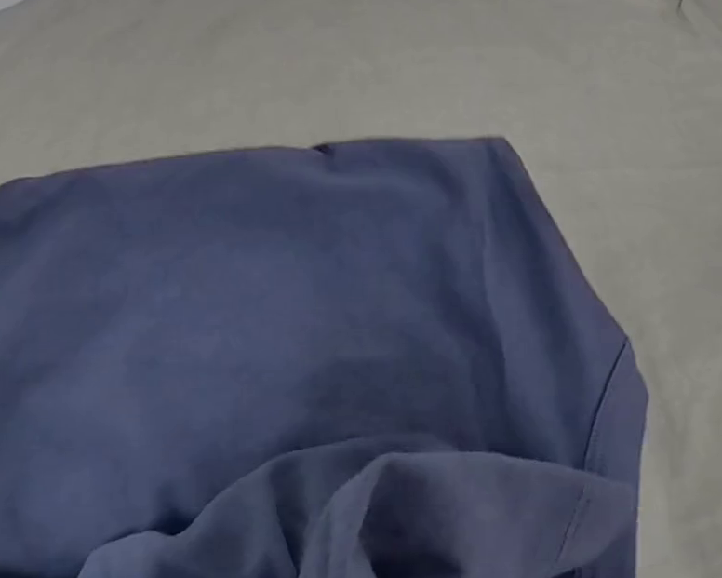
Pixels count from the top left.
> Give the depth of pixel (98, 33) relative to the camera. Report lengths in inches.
about 15.8 inches
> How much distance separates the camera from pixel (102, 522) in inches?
about 5.1 inches
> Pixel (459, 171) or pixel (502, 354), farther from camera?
pixel (459, 171)
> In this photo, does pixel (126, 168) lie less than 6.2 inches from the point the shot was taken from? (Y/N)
N
